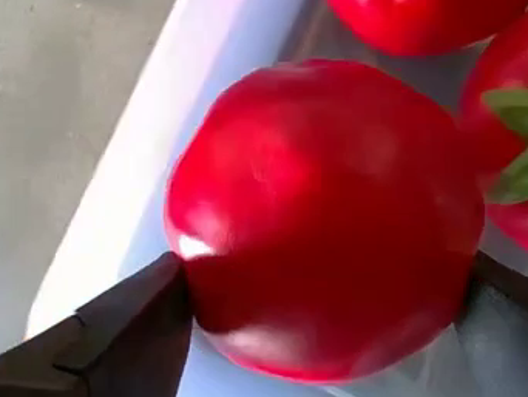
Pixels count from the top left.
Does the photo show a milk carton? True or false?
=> False.
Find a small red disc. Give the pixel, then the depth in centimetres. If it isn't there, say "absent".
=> absent
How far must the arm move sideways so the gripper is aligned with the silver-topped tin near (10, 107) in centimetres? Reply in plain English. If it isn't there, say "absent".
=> absent
